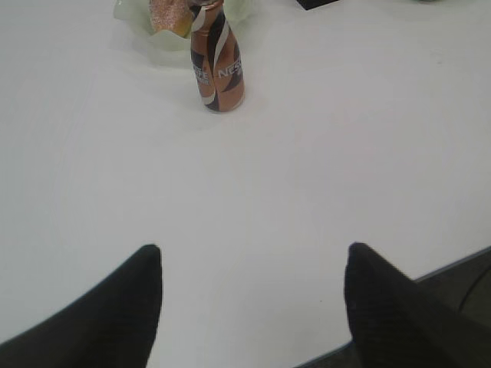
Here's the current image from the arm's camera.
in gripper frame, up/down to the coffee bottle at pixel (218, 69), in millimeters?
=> I'd say 27 millimetres up.
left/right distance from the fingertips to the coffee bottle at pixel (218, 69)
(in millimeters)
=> 36 millimetres to the left to line up with the coffee bottle at pixel (218, 69).
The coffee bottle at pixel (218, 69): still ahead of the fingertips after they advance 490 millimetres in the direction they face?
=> no
